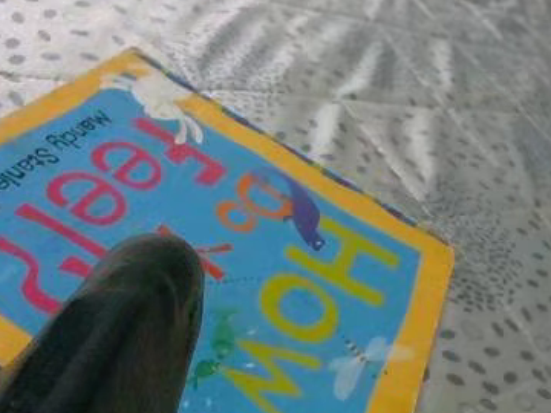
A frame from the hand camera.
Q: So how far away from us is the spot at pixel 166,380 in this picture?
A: 9 centimeters.
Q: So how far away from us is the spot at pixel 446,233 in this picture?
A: 33 centimeters.
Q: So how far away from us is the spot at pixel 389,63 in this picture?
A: 46 centimeters.
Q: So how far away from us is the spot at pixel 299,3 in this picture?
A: 47 centimeters.
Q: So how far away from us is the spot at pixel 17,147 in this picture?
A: 26 centimeters.
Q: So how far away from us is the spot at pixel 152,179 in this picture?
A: 27 centimeters.
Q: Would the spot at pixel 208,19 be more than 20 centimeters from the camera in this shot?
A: Yes.
